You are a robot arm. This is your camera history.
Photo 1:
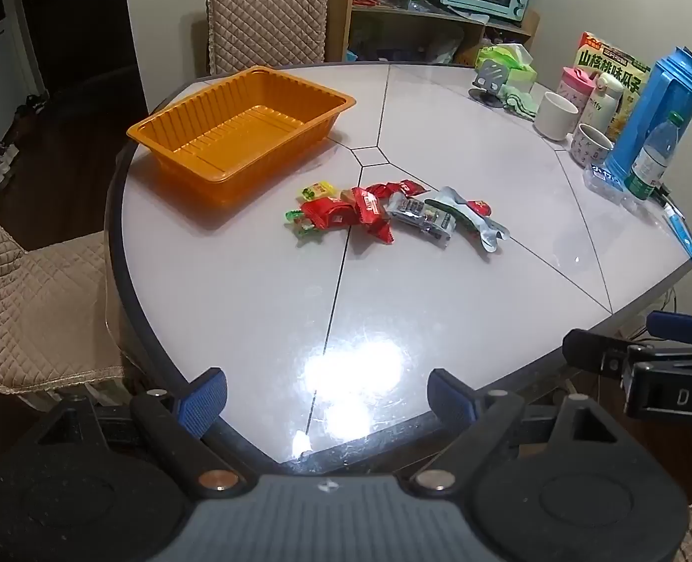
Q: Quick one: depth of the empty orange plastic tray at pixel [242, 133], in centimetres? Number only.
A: 54.2
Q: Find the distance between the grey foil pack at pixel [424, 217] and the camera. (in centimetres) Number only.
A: 43.8
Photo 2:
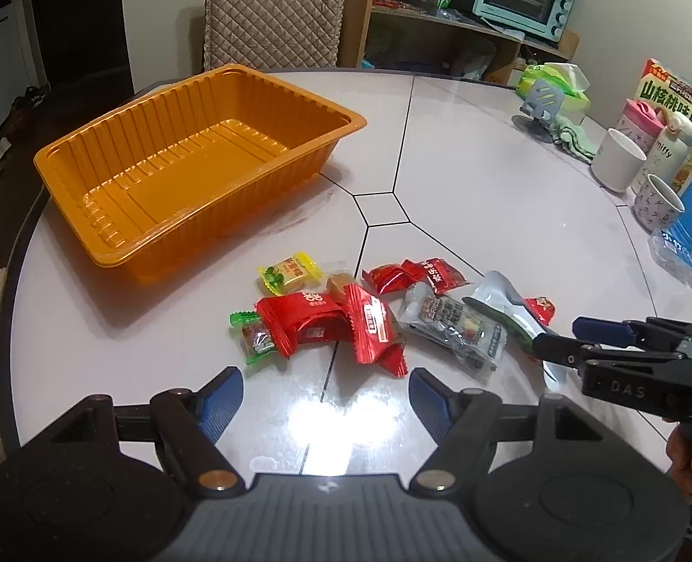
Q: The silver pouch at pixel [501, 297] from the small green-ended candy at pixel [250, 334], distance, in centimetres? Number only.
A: 20.8
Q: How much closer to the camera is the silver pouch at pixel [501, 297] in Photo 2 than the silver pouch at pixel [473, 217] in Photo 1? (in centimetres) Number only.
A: 15.1
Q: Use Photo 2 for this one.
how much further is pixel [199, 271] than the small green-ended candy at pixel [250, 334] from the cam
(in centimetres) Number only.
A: 4.3
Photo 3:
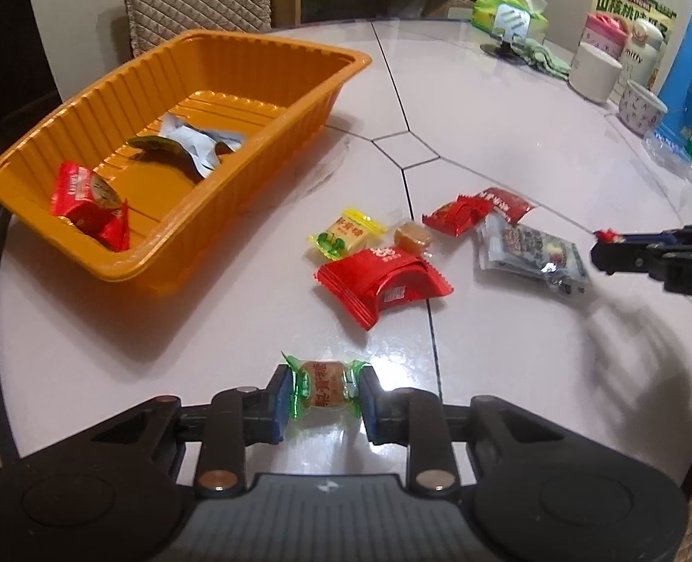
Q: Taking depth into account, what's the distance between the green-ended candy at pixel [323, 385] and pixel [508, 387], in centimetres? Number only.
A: 11.6
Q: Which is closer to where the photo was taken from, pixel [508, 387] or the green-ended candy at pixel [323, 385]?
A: green-ended candy at pixel [323, 385]
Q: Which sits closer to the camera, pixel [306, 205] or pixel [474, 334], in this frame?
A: pixel [474, 334]
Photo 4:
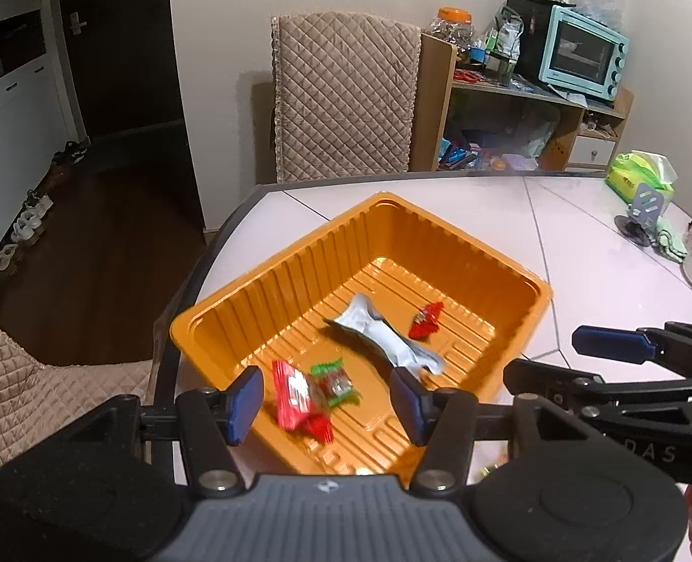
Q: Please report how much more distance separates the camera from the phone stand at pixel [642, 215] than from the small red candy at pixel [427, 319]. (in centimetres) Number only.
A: 14.8
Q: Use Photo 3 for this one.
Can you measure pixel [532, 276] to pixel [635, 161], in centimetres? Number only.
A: 36.2
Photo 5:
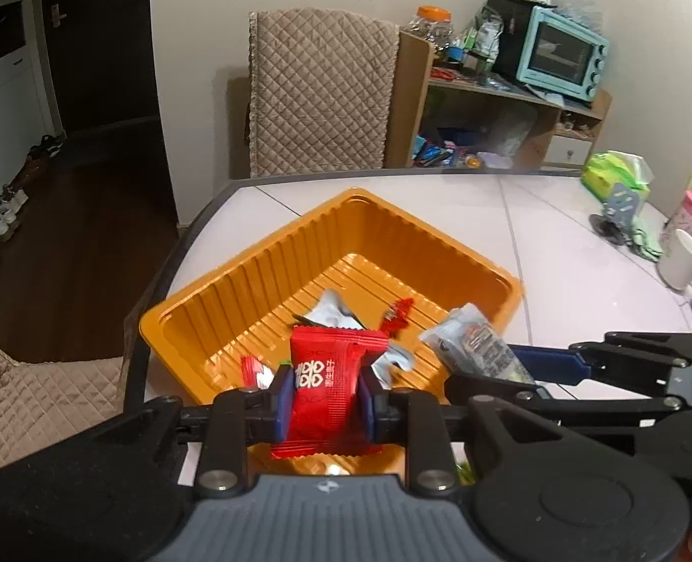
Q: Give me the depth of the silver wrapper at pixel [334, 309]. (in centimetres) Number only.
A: 35.1
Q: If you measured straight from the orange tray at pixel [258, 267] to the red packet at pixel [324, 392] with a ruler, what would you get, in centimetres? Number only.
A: 20.1
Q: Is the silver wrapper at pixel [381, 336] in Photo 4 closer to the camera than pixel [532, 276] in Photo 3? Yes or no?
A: no
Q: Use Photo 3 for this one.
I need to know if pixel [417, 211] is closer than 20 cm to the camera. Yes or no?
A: no
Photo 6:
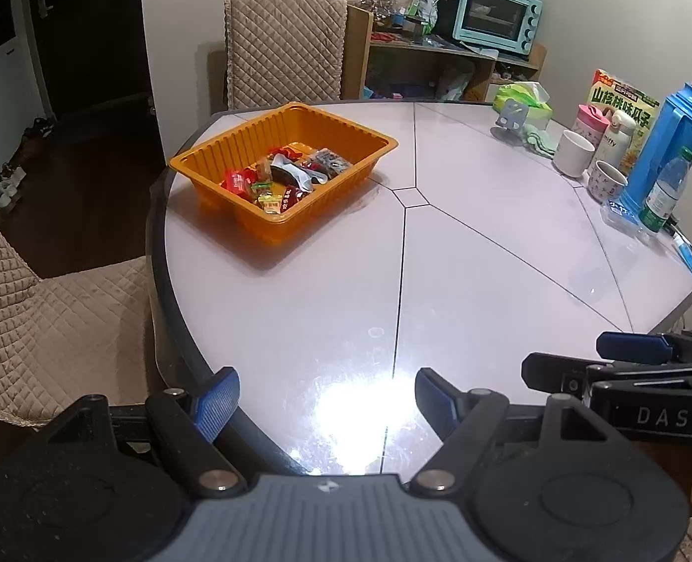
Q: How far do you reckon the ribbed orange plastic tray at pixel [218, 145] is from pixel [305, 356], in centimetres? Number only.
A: 34.2
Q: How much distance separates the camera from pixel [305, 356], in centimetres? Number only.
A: 36.8
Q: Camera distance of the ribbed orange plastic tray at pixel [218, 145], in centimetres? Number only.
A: 50.2
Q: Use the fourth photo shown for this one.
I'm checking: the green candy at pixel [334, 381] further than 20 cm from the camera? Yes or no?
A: yes
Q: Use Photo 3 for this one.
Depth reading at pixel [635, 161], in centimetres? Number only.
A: 38.3
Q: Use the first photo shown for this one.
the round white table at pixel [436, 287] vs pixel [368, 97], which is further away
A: pixel [368, 97]
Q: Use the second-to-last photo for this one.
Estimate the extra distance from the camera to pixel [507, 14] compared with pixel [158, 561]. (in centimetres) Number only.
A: 91.5
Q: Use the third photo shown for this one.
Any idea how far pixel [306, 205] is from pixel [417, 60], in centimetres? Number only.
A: 34.1
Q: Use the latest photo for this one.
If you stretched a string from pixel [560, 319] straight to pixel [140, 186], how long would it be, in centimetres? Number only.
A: 187.9
